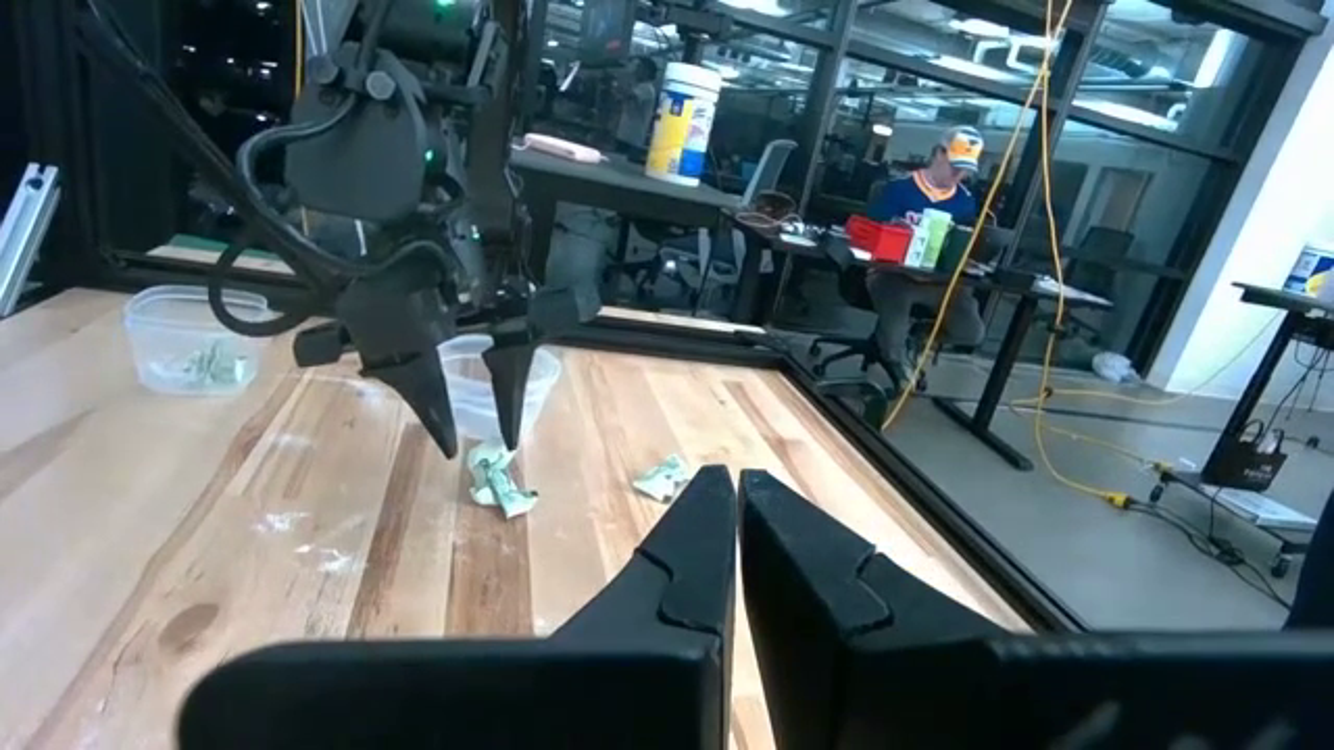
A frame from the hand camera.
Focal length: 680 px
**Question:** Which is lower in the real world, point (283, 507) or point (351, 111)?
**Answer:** Point (283, 507).

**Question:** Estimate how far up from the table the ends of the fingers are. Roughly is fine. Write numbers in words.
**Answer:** Nineteen centimetres.

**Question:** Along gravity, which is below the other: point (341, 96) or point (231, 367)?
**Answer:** Point (231, 367).

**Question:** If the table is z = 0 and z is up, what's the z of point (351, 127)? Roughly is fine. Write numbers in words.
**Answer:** Twenty-one centimetres.

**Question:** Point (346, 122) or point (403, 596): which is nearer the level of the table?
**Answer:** Point (403, 596).

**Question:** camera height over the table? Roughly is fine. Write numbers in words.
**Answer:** Twenty-five centimetres.

